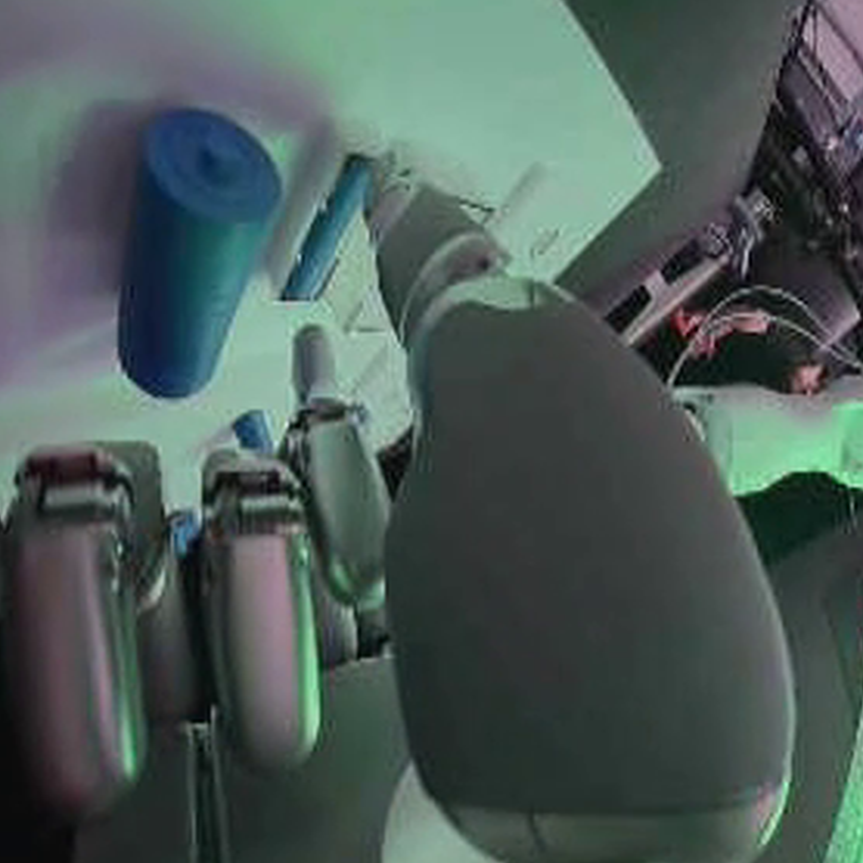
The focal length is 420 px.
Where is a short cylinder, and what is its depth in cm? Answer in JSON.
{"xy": [187, 243], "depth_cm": 7.8}
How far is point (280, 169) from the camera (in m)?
0.113
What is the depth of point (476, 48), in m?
0.115
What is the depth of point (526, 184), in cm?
19.5
